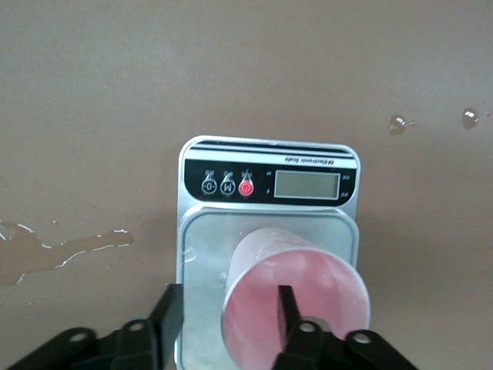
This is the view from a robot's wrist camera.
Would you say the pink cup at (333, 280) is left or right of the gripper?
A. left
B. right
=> B
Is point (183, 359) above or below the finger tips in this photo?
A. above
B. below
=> B
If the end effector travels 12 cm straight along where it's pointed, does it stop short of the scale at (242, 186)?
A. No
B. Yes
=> A
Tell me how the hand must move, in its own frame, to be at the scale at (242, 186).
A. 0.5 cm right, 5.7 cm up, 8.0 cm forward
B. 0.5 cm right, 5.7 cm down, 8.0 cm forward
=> A
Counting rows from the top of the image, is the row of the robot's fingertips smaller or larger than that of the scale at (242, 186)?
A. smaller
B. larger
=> B
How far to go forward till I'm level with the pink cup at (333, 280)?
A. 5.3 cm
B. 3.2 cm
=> B
